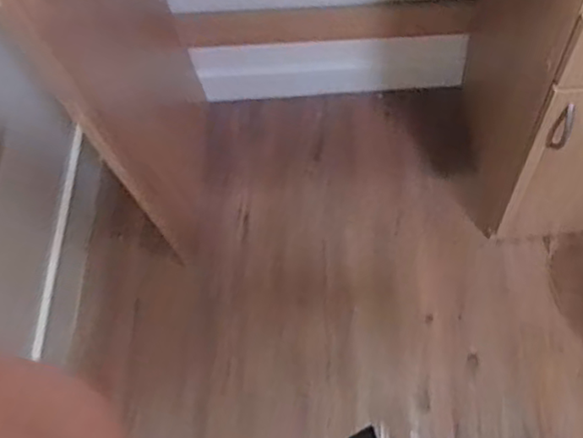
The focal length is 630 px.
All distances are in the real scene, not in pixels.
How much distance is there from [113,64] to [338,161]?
19.42 inches

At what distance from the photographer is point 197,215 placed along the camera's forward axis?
4.544 feet

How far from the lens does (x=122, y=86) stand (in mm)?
1318

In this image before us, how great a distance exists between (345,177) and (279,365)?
1.336 feet

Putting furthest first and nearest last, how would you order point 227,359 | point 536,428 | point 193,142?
1. point 193,142
2. point 227,359
3. point 536,428

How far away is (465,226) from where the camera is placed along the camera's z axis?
1.291 meters

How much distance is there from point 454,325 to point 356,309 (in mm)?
190

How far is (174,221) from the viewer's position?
1373 millimetres

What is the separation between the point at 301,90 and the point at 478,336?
0.666 m

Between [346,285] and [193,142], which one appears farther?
[193,142]

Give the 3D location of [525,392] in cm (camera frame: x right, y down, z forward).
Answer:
(43.3, 31.6, 115.9)

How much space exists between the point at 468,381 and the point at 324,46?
754 millimetres

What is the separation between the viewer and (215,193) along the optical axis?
1405 mm

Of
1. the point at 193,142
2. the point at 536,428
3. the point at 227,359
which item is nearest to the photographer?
the point at 536,428

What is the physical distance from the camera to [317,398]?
1212mm

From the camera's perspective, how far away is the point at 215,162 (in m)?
1.433

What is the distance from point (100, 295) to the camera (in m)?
1.344

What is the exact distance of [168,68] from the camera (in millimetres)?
1334

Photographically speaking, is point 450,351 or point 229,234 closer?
point 450,351

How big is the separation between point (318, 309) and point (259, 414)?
203mm

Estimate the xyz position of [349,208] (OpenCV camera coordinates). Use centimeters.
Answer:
(12.9, -2.5, 135.8)

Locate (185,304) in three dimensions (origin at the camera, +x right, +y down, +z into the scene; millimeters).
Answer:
(-188, 154, 1323)

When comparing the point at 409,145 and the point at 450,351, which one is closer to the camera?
the point at 450,351
